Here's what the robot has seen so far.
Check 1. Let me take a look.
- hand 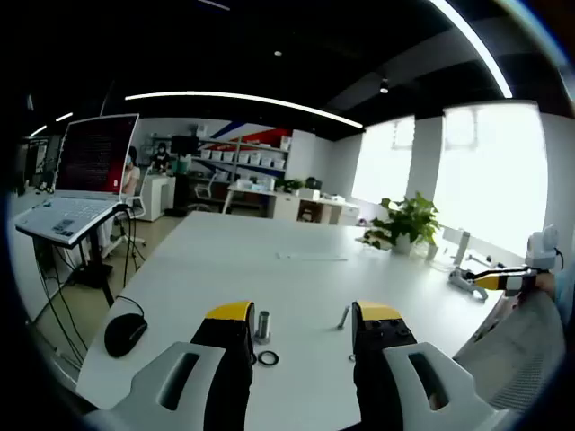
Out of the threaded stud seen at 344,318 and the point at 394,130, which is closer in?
threaded stud seen at 344,318
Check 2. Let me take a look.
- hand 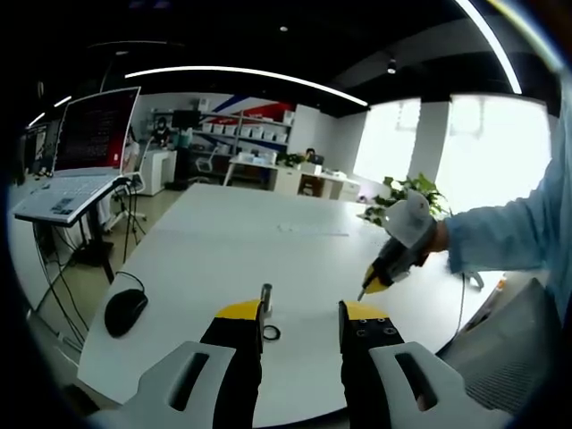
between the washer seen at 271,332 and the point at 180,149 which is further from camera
point at 180,149
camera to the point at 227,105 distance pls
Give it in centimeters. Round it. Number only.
461
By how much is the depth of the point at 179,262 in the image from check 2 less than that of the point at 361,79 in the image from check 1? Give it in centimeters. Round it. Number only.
199
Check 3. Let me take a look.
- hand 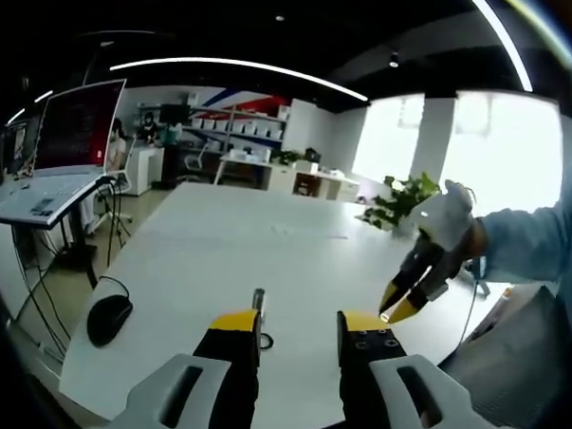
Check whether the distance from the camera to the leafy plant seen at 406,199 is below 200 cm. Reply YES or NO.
YES
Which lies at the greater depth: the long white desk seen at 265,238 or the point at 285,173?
point at 285,173
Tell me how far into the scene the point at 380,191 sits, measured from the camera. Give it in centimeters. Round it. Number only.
350
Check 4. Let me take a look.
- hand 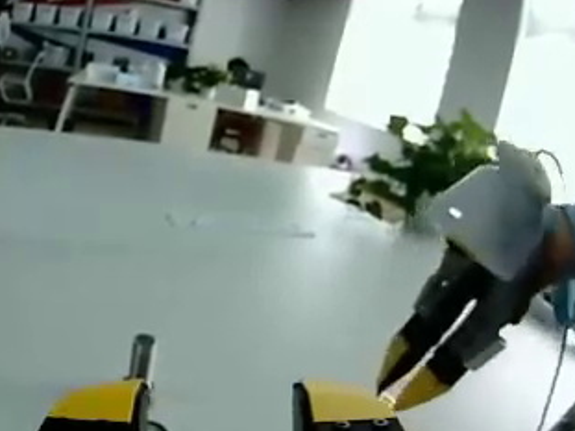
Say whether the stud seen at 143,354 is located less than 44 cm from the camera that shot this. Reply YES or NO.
YES
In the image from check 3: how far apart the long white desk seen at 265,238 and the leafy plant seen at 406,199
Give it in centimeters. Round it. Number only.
75
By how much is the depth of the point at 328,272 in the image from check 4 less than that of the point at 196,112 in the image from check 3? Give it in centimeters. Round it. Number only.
400
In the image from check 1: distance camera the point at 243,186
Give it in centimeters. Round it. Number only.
316
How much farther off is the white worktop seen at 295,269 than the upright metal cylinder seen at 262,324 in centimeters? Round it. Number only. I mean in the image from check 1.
33
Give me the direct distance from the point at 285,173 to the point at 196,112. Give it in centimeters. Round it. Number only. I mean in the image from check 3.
365
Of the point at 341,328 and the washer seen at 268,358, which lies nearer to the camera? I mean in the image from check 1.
washer seen at 268,358
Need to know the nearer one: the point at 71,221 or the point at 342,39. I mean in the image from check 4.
point at 71,221
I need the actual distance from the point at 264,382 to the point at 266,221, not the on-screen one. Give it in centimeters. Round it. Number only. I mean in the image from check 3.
59
